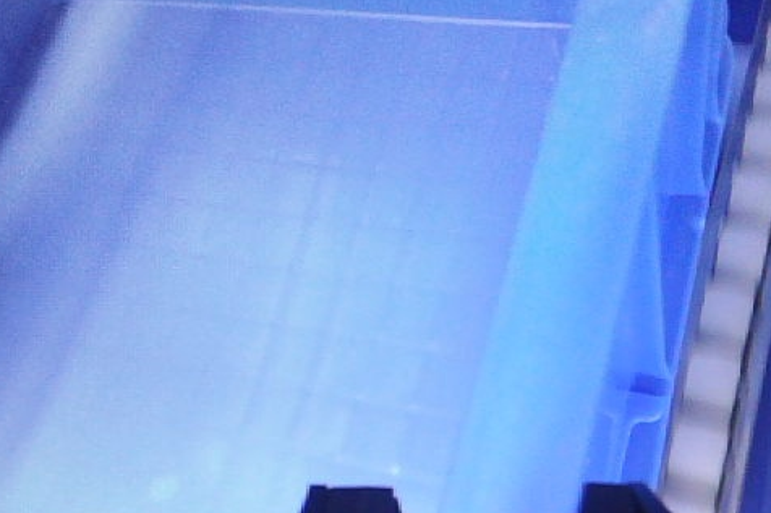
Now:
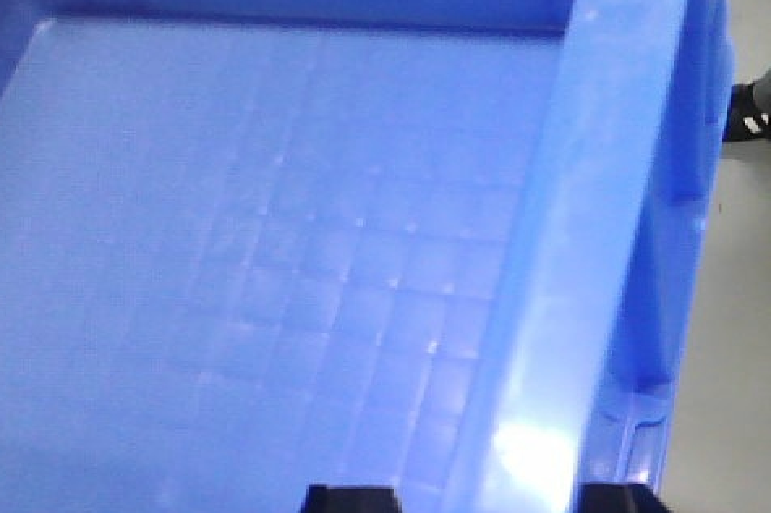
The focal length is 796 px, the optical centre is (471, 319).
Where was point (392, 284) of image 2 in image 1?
[387, 285]
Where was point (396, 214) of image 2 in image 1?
[395, 212]
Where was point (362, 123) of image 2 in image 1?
[360, 121]
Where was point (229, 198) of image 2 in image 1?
[228, 196]
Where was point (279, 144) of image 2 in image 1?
[278, 142]
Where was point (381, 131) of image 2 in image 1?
[380, 129]
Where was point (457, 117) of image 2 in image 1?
[456, 114]
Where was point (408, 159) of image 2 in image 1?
[408, 157]
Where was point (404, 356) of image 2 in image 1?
[403, 355]
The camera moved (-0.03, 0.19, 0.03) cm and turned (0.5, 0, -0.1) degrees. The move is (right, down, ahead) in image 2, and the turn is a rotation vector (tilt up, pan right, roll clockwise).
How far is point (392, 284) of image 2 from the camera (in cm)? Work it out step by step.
Same point in image 1: (387, 285)
Lens distortion: small
With the camera's turn undone = (387, 285) rotated by (-0.5, 0, 0.1) degrees = (387, 292)
Disparity in y = 292 - 284 = 8 px, too small to triangulate
Estimated depth ≈ 29.3 cm
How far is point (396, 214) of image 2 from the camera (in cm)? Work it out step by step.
Same point in image 1: (395, 212)
Lens distortion: small
With the camera's turn undone = (395, 212) rotated by (-0.5, 0, 0.1) degrees = (395, 219)
Disparity in y = 219 - 214 = 5 px, too small to triangulate
Estimated depth ≈ 30.4 cm
